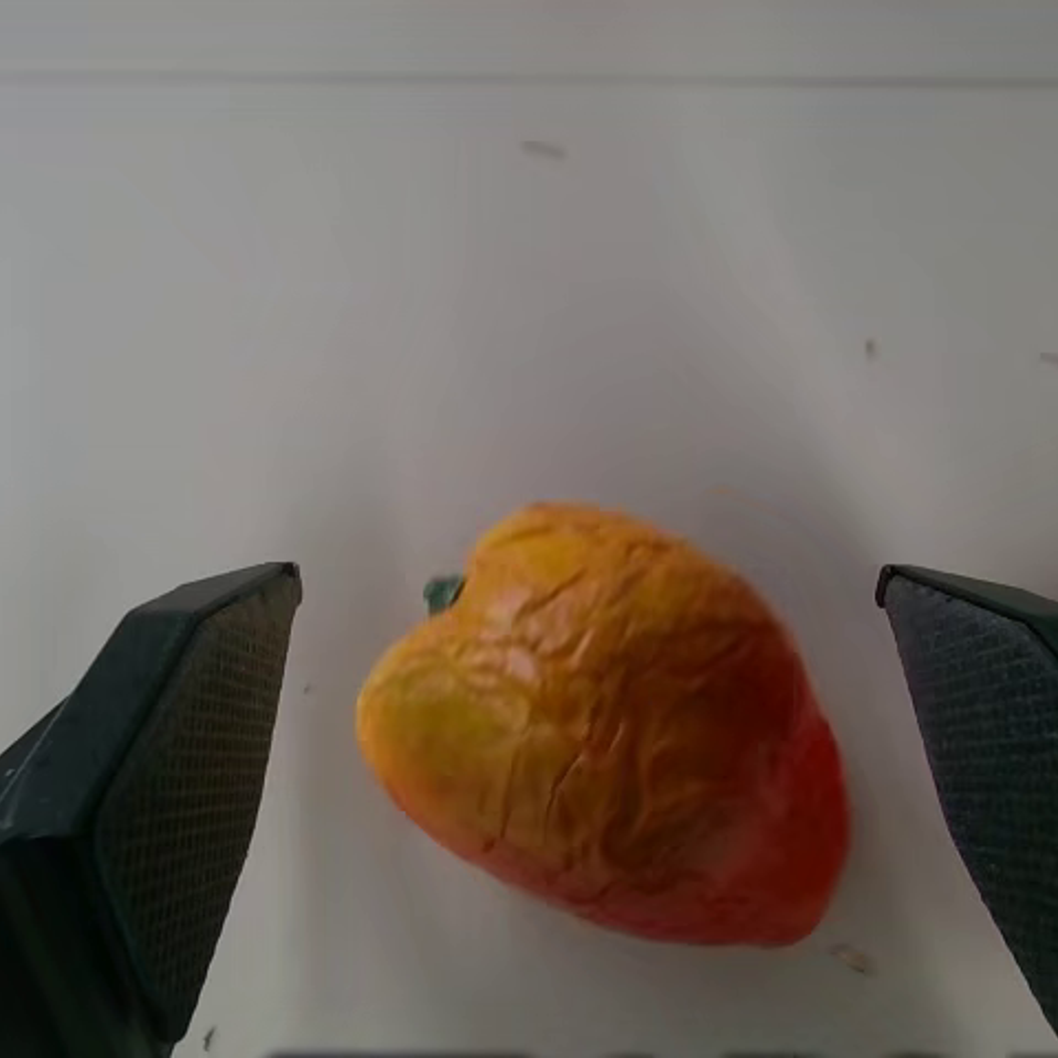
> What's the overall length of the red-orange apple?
~6.4cm.
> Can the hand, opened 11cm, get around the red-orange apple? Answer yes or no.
Yes.
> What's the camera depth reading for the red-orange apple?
~9.7cm.
